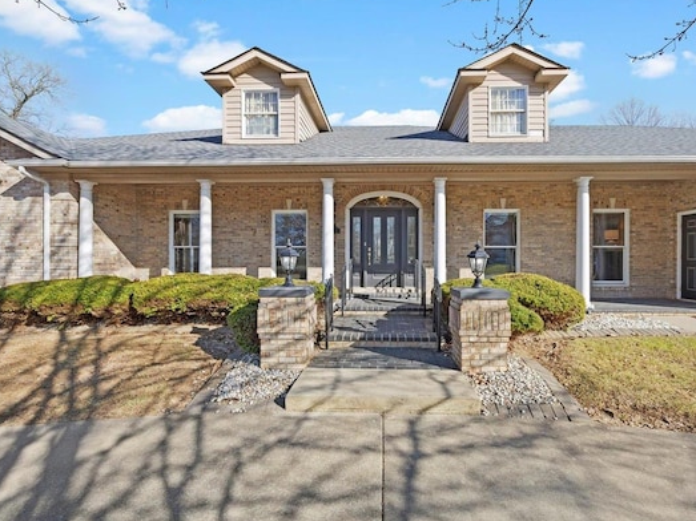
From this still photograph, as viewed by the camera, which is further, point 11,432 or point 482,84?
point 482,84

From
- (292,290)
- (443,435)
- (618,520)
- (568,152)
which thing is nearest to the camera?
(618,520)

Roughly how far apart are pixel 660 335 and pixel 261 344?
6.26 m

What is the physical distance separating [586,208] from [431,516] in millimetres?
7856

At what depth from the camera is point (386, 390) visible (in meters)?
4.09

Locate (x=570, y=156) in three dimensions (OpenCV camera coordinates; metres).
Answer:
(4.48, -2.10, 7.83)

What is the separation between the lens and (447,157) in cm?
800

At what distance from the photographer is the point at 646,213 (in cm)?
970

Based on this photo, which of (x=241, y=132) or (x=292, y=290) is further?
(x=241, y=132)

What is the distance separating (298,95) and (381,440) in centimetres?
879

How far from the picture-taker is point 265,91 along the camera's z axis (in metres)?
10.0

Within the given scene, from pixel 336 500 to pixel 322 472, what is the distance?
13.4 inches

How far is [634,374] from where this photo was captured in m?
4.60

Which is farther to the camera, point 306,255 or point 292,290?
point 306,255

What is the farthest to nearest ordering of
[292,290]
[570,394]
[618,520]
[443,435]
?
[292,290]
[570,394]
[443,435]
[618,520]

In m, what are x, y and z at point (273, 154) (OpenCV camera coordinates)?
(-1.60, -2.31, 8.97)

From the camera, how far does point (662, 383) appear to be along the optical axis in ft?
14.1

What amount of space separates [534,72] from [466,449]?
30.5 feet

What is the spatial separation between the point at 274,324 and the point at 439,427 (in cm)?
233

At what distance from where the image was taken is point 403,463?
304 cm

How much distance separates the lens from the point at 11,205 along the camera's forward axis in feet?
30.6

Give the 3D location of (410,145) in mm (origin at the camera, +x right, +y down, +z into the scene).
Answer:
(1520, -2769, 9628)

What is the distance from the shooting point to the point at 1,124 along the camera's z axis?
914 cm
